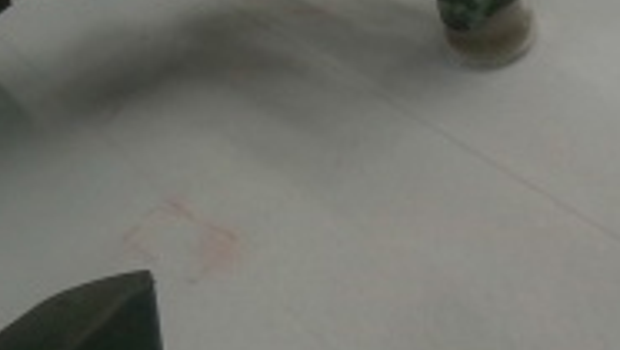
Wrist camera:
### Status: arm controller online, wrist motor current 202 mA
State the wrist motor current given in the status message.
202 mA

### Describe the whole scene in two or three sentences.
A pale grey-white surface fills most of the view, with soft shadows, a thin diagonal line and a faint reddish mark on it. A rounded object with a mottled dark green upper part and a pale base is partly visible at the top right. A dark, pointed shape juts in from the bottom left corner, and the image is somewhat blurry.

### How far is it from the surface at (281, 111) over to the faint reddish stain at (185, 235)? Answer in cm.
Estimated: 7.0 centimetres.

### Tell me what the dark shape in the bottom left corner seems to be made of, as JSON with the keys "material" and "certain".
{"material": "possibly dark plastic or rubber", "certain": false}

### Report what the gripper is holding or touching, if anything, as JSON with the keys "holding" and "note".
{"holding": null, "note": "nothing is visibly held or touched in this view"}

